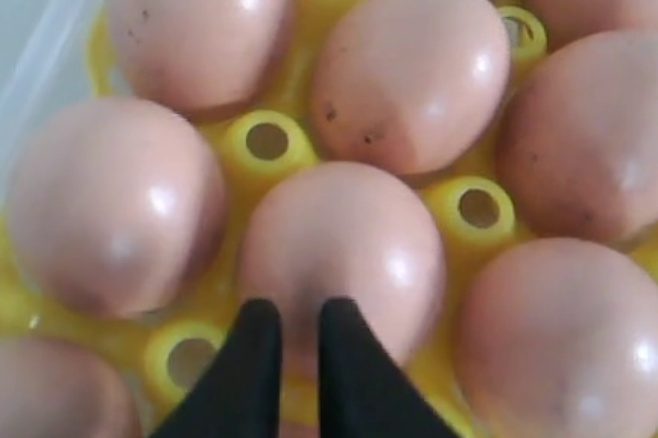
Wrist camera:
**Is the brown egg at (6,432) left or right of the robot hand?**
Left.

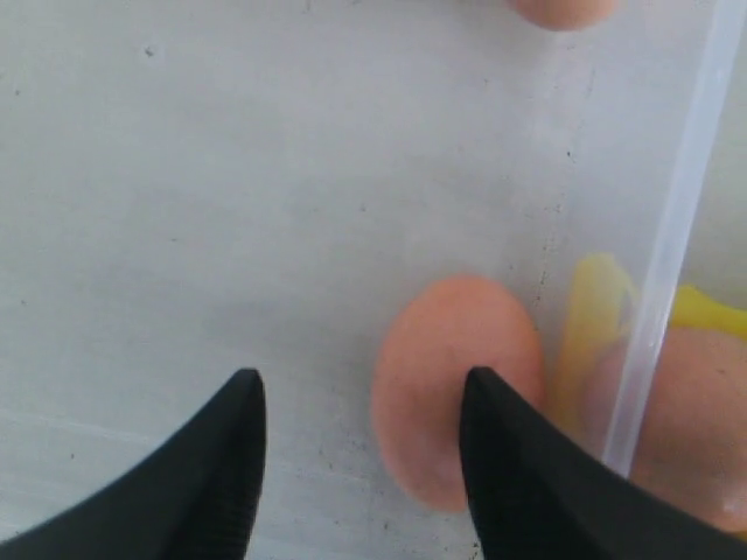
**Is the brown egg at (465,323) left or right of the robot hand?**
Right.

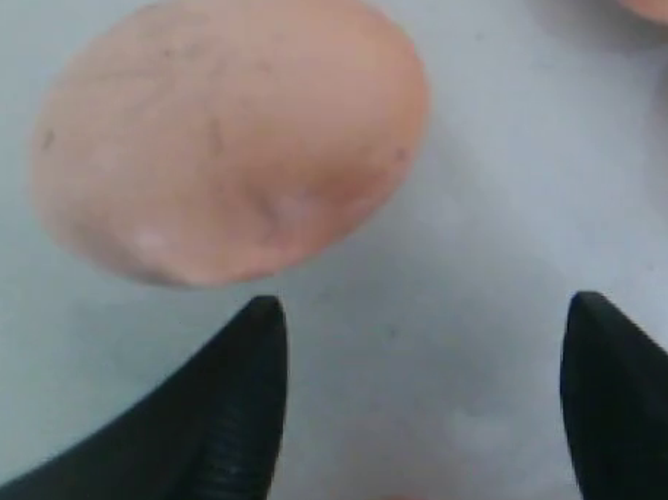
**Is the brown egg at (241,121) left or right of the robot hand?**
Left.

